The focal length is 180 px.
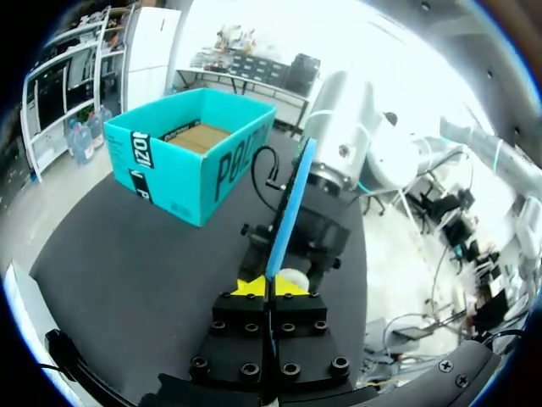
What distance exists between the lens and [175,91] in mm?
2195

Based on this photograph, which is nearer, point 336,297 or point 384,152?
point 384,152

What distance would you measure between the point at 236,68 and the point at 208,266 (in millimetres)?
2827

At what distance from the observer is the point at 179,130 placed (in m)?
0.50

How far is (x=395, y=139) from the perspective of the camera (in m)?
0.22

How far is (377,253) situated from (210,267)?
1789 mm

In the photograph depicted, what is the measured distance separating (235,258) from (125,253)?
20.8 cm

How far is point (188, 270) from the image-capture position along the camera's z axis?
262 millimetres

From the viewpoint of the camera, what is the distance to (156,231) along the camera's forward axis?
284 mm

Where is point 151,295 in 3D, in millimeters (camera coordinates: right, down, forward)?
(-190, 136, 208)

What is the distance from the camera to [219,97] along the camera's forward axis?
514 mm

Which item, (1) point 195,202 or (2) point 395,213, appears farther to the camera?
(2) point 395,213

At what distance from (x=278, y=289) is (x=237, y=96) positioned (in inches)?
23.30

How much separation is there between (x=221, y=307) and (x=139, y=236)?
292 millimetres

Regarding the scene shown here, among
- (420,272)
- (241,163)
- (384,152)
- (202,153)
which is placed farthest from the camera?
(420,272)

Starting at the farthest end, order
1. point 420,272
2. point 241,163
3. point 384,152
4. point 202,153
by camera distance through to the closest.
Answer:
point 420,272 → point 202,153 → point 241,163 → point 384,152

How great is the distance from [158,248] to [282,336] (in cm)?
29.1

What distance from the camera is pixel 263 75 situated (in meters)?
2.03

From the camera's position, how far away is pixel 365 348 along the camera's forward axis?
695 millimetres

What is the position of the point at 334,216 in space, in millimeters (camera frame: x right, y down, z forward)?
(68, 9, 186)

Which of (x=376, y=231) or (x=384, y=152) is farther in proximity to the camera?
(x=376, y=231)

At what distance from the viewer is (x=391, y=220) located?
209.1 cm

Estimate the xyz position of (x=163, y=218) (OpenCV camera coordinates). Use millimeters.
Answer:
(-216, 19, 309)
